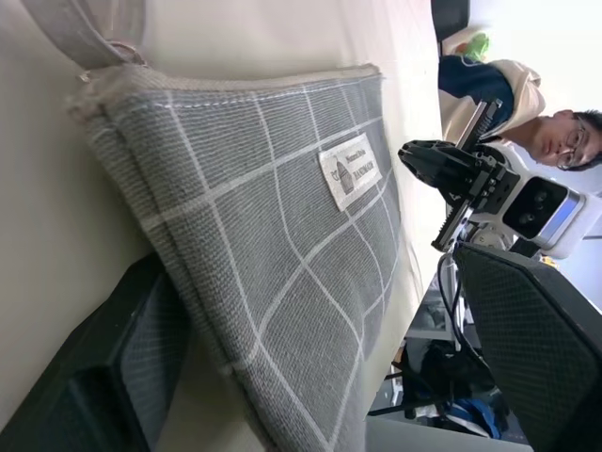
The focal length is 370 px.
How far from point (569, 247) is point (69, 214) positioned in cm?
29.6

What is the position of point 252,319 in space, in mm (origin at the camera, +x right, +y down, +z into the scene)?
(-10, 19, 76)

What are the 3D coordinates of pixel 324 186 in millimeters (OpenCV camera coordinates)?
(9, -15, 134)

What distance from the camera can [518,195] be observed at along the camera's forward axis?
0.868 feet

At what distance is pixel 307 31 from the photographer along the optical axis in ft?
0.583

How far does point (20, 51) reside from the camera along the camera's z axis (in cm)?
6.4

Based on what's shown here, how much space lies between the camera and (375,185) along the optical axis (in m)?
0.197

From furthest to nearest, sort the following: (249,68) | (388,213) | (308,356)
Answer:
1. (388,213)
2. (249,68)
3. (308,356)

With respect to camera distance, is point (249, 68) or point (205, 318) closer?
point (205, 318)

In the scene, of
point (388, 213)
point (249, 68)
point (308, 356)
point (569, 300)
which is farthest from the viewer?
point (388, 213)

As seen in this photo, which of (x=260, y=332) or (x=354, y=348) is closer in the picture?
(x=260, y=332)

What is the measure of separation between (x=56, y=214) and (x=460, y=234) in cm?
28.5

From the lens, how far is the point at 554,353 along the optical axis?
64mm

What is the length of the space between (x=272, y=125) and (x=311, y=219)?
32mm

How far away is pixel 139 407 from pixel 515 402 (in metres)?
0.072

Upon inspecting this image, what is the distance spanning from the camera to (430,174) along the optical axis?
275 millimetres

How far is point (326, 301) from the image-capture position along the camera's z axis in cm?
11.1

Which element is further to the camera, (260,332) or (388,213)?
(388,213)

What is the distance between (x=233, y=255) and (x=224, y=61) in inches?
2.95

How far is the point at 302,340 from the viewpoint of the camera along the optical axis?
0.304 ft

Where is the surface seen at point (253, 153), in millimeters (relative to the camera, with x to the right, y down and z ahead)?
(-12, -18, 92)

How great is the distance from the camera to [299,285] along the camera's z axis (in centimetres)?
10.0

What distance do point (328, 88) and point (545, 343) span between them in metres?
0.121
